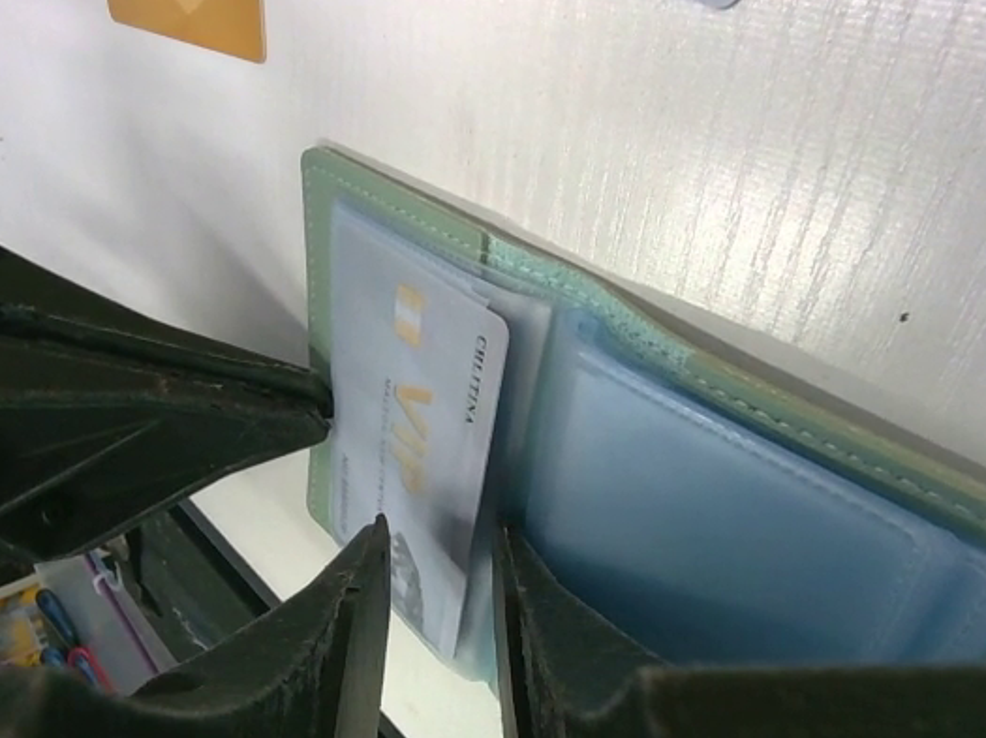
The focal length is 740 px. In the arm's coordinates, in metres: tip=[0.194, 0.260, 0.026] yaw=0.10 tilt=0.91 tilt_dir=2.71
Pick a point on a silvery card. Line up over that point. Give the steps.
Silvery card: at (419, 414)
Spot straight below the gripper: (453, 536)
Gap right in the image: about -0.012 m
Gap up in the image: about 0.023 m
Image right, in the arm's axes = (cos(yaw), sin(yaw)) = (cos(0.10), sin(0.10)) = (0.995, 0.100)
Image up, in the arm's axes = (-sin(yaw), cos(yaw)) = (-0.100, 0.995)
Move = gap right * image right + gap up * image up = -0.012 * (0.995, 0.100) + 0.023 * (-0.100, 0.995) = (-0.014, 0.022) m
Target = tip + move = (0.194, 0.260) + (-0.014, 0.022) = (0.180, 0.282) m
Length of the move = sqrt((-0.014)^2 + 0.022^2) = 0.026 m
Lined up to begin with (within 0.02 m)? 0.026 >= 0.02, so no
